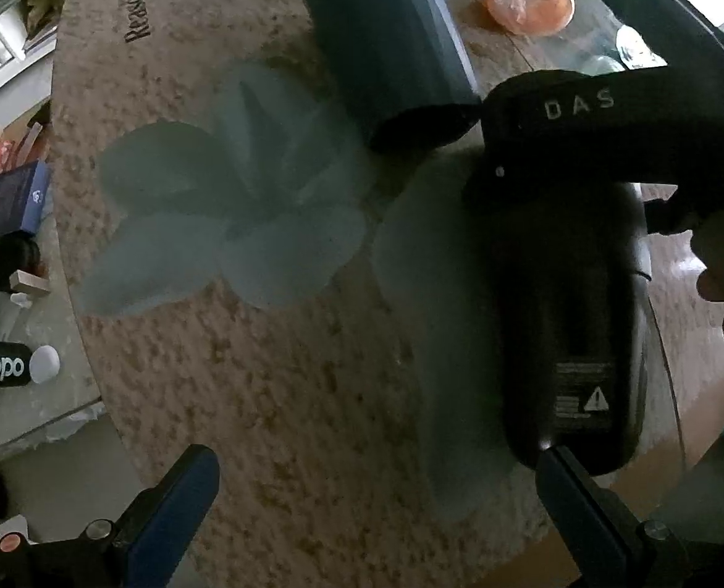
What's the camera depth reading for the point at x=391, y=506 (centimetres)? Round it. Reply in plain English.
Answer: Seen from the camera, the point at x=391, y=506 lies at a depth of 16 centimeters.
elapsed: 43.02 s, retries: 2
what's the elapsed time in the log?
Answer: The elapsed time is 43.02 s.
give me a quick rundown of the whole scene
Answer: A brown mottled tabletop with a curved edge and a pale flower print fills most of the view. A dark cylinder and a black device with a strap are on the top and right side, with part of a hand at the right edge. Assorted small items sit on another surface to the left.
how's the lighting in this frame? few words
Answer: Dim, with brighter patches near edges
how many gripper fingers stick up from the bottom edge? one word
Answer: Two
